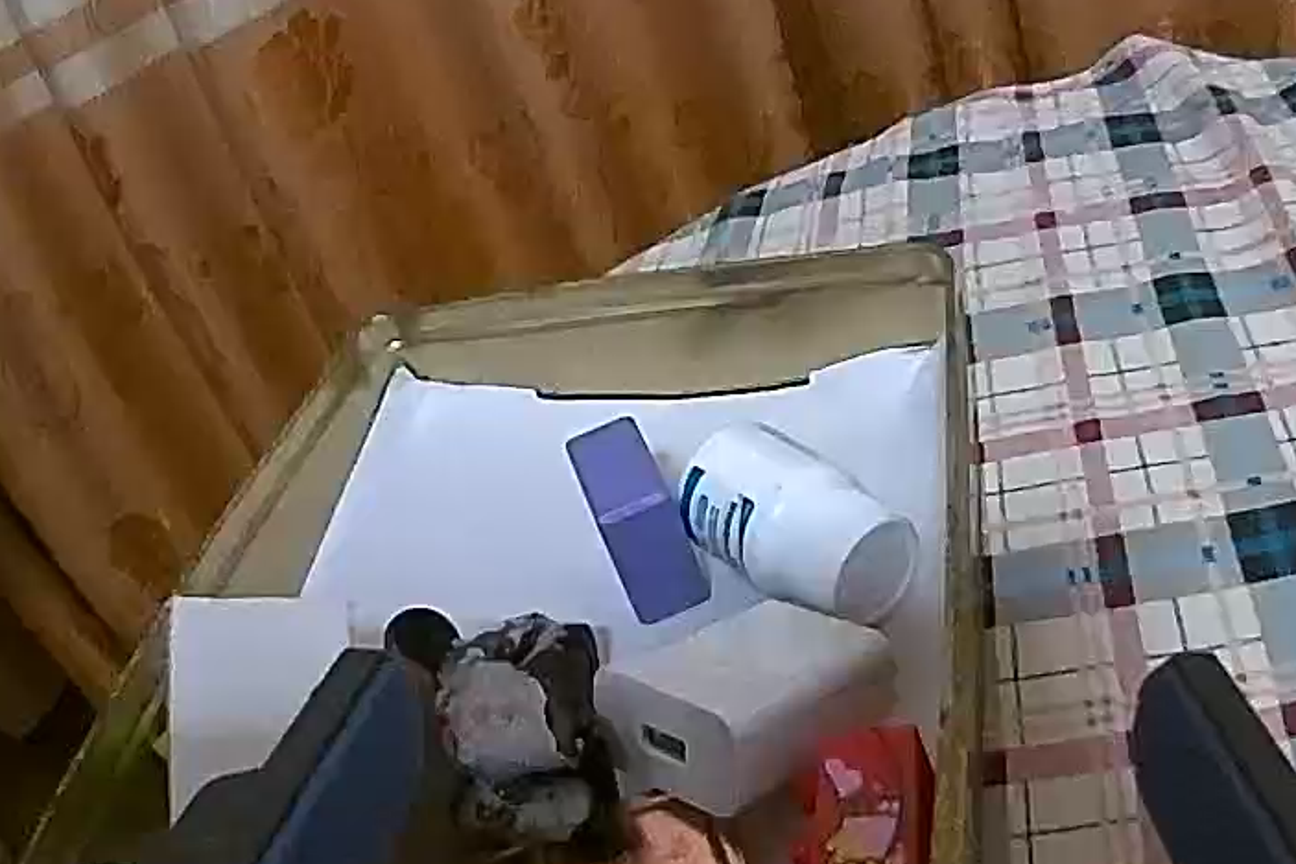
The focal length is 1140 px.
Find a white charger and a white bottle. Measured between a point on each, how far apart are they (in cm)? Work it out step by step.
White charger: at (743, 717), depth ~ 19.9 cm
White bottle: at (799, 524), depth ~ 25.4 cm
Gap in the image plane ~ 3.0 cm
Depth gap = 25.4 - 19.9 = 5.5 cm
Total distance = sqrt(gap in the image plane**2 + depth gap**2) = sqrt(3.0**2 + 5.5**2) = 6.3 cm
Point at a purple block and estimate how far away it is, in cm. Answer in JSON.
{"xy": [636, 518], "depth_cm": 26.5}
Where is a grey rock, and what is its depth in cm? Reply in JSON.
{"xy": [522, 717], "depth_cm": 20.5}
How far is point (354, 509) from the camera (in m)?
0.334
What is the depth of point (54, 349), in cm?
83.3
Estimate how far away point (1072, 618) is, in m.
0.263
